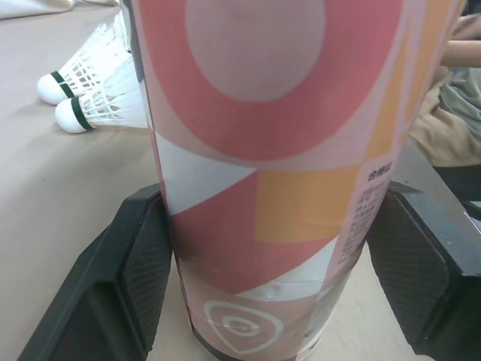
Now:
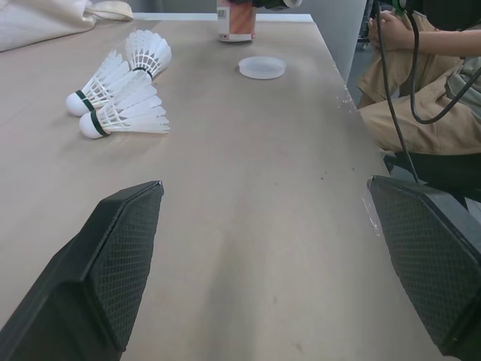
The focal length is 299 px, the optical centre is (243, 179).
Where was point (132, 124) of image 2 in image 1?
[127, 116]
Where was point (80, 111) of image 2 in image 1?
[55, 99]
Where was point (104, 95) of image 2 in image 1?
[87, 81]
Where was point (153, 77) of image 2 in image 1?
hidden
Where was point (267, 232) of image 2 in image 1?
hidden
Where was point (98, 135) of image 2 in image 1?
[80, 129]
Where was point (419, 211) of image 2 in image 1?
on the gripper
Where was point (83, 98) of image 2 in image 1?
[61, 82]
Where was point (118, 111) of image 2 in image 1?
[109, 99]
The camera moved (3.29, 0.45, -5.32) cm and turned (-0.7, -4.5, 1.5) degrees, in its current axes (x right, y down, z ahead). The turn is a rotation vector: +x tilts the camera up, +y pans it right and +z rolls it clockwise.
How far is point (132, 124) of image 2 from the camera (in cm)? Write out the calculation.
In image 1: (127, 116)
Lens distortion: small
Corrected for the turn = (127, 116) rotated by (0.7, 4.5, -1.5) degrees = (151, 117)
Disparity in x = 151 - 132 = 19 px
Pixels from centre = 151 - 243 = -92 px
Depth = (focal length * move right - pixels from centre * move ahead) / disparity = (299 * 3.29 - (-92) * (-5.32)) / 19 = (983.71 - 489.44) / 19 = 494.27 / 19 = 26.0 cm
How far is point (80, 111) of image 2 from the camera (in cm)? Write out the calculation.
In image 1: (55, 99)
Lens distortion: small
Corrected for the turn = (55, 99) rotated by (0.7, 4.5, -1.5) degrees = (84, 103)
Disparity in y = 103 - 111 = -8 px, too small to triangulate
Estimated depth ≈ 30.2 cm
